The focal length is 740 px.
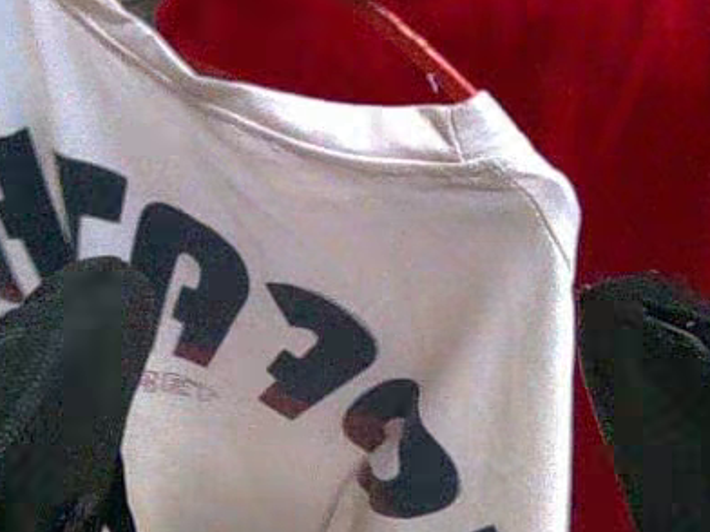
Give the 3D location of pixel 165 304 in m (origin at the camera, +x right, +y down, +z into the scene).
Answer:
(-0.092, 0.019, 0.351)

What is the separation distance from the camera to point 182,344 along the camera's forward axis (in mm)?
368

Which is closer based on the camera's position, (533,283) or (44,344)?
(44,344)

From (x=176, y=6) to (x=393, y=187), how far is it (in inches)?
7.62

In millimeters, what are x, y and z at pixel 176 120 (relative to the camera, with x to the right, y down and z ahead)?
(-71, -58, 284)

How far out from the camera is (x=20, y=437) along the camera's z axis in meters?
0.063

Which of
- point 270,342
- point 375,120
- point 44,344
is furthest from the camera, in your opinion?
point 270,342

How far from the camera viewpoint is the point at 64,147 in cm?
31.2

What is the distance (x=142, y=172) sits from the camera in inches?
12.14

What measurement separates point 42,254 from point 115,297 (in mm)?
303

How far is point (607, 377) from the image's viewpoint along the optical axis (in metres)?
0.097

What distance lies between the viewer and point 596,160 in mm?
328

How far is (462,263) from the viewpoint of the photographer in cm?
27.0

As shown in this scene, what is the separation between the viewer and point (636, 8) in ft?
0.983

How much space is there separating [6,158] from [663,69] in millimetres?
292

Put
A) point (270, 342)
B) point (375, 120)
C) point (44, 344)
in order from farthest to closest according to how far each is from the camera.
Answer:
point (270, 342), point (375, 120), point (44, 344)

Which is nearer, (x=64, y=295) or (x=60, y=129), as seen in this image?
(x=64, y=295)

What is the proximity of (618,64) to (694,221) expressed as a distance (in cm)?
7.7

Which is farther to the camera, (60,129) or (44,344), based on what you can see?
(60,129)

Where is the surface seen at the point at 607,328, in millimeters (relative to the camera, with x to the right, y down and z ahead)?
(32, 8, 96)

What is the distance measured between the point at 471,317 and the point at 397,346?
45 mm

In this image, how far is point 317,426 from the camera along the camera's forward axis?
0.377 metres

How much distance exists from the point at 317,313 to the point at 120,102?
0.122 meters
